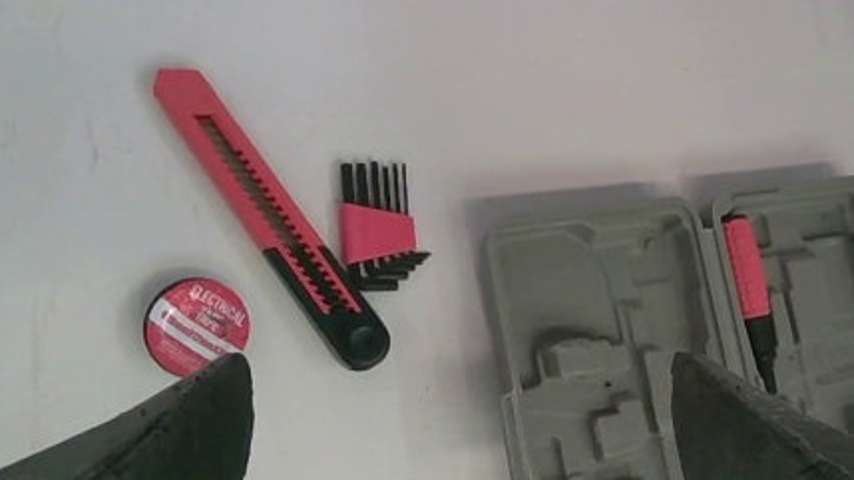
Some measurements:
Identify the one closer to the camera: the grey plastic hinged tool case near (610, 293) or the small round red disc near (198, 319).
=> The small round red disc.
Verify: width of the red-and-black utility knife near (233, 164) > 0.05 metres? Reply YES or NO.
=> NO.
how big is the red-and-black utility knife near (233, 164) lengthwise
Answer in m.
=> 0.160 metres.
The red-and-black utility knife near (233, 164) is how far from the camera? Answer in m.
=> 0.342 metres.
